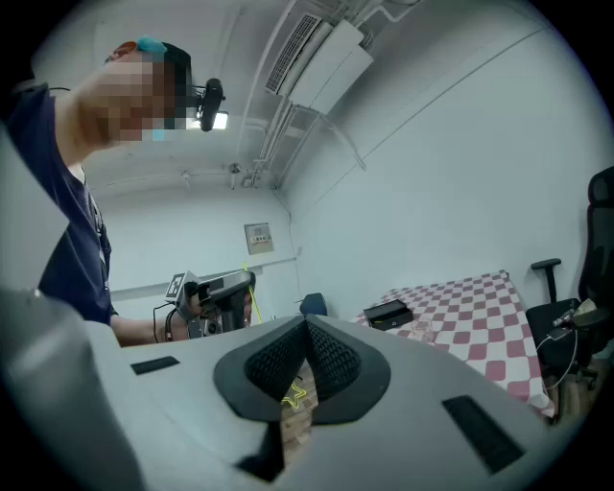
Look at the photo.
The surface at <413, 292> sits 100.0 centimetres from the camera.
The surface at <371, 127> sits 118.4 centimetres from the camera.
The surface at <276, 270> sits 255.5 centimetres from the camera.
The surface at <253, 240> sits 248.0 centimetres from the camera.
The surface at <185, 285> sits 21.3 centimetres from the camera.
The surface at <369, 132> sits 122.2 centimetres from the camera.
